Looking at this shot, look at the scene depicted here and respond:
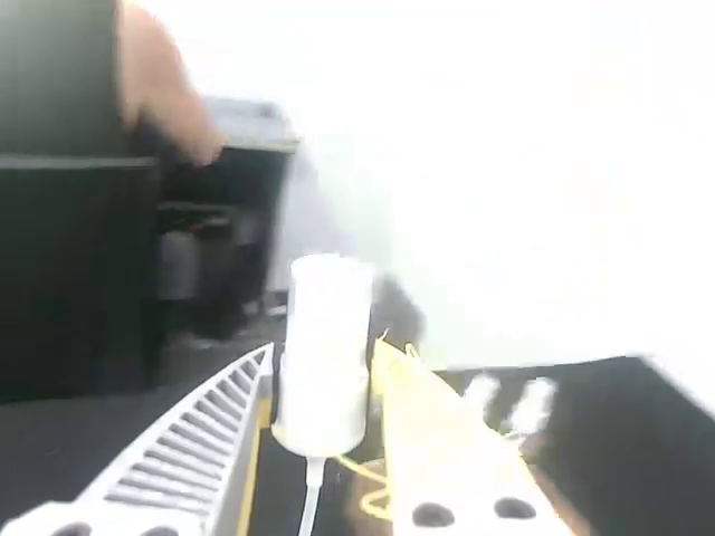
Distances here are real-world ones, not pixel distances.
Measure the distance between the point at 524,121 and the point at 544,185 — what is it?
14.8 centimetres

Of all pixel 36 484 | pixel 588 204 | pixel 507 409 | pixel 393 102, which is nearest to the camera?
pixel 36 484

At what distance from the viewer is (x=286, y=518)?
440 mm

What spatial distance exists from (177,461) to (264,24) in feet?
4.50

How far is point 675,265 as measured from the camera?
77.1 centimetres

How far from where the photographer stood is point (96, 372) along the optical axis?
75.1 cm

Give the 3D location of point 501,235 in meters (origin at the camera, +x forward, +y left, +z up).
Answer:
(1.121, -0.347, 0.060)

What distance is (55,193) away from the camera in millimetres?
634

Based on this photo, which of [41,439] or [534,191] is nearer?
[41,439]

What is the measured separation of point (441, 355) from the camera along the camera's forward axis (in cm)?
132.4

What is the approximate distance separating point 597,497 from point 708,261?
0.40 meters

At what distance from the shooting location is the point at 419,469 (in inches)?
3.34

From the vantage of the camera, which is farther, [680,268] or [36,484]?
[680,268]

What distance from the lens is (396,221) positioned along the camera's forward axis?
1428mm

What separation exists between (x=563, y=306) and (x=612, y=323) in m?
0.11

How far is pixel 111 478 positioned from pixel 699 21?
0.95 metres

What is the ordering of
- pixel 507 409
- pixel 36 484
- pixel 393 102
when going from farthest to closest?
pixel 393 102
pixel 507 409
pixel 36 484

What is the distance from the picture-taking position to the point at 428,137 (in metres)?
1.29

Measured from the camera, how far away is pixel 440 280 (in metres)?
1.31

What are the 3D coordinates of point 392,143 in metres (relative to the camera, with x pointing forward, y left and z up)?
(1.351, -0.131, 0.316)

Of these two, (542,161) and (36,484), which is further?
(542,161)

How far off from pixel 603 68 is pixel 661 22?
0.11 meters

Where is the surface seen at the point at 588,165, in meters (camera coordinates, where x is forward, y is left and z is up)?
(0.918, -0.440, 0.173)
